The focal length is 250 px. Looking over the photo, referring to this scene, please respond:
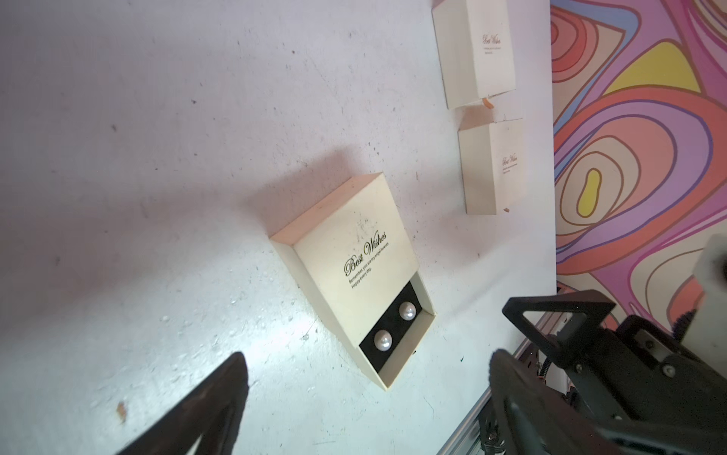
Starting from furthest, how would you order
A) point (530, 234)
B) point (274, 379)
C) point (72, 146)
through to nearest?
point (530, 234), point (274, 379), point (72, 146)

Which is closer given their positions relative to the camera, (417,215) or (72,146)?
(72,146)

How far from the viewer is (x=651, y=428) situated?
0.391 ft

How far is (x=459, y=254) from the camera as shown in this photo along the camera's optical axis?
301 millimetres

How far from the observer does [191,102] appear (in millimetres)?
134

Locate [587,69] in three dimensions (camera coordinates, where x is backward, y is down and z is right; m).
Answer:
(-0.486, -0.276, 0.425)

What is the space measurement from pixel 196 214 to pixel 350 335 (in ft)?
0.361

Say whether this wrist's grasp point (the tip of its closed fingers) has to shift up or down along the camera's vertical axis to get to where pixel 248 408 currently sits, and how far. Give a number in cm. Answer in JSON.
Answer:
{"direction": "down", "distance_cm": 5.7}

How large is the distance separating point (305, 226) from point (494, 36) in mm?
273

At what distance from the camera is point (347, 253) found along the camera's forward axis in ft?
0.521

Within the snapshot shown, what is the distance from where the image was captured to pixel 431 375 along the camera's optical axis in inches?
10.85

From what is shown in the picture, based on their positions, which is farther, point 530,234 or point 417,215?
point 530,234

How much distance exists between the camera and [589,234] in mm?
531

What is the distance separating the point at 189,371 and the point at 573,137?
27.22 inches

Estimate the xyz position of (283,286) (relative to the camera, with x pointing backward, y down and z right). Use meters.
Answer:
(-0.169, 0.039, -0.054)

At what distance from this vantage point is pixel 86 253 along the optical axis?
0.367 feet

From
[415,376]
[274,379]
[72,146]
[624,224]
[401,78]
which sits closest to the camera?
[72,146]

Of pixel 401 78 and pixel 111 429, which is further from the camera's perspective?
pixel 401 78

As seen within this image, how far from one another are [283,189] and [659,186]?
631mm

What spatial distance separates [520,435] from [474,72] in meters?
0.265

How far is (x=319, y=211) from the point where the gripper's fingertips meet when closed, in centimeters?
9.6

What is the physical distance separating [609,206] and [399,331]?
1.789 ft

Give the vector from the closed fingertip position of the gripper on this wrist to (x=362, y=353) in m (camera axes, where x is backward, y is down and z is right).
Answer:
(-0.075, 0.031, -0.002)

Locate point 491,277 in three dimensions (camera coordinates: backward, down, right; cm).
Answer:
(-35.4, 7.0, 17.5)

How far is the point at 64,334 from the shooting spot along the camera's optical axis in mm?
109

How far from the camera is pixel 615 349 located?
199mm

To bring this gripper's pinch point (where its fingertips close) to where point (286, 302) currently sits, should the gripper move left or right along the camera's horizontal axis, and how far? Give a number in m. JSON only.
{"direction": "left", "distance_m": 0.053}
